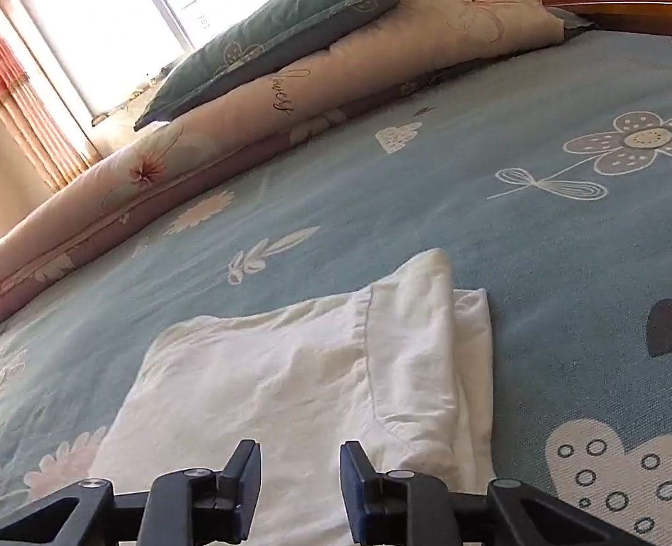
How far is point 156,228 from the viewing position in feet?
3.12

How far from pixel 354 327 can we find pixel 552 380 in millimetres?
113

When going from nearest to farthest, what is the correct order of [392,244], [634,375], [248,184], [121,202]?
[634,375] < [392,244] < [248,184] < [121,202]

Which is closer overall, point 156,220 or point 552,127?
point 552,127

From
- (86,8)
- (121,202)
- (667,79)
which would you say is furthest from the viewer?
(86,8)

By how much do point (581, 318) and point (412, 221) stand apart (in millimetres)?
215

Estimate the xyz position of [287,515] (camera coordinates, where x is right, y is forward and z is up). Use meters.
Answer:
(-0.019, 0.182, -0.100)

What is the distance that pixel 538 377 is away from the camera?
0.702 ft

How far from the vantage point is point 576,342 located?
21.8 centimetres

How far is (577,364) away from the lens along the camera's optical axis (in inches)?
8.15

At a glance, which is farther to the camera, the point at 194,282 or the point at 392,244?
the point at 194,282

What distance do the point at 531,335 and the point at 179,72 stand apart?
3.507ft

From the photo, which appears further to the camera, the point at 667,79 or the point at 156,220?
the point at 156,220

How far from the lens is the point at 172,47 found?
93.22 inches

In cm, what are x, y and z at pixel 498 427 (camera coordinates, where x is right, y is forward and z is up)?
(7.5, 20.2, -6.8)

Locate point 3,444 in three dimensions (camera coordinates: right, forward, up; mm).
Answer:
(-383, 433, -186)

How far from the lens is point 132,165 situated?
37.86 inches

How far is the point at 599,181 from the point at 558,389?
8.32 inches

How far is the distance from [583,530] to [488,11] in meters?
0.98

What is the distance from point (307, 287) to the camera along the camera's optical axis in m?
0.40

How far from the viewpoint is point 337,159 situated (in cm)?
70.4

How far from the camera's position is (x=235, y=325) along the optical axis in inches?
13.93

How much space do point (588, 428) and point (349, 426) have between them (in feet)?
0.35
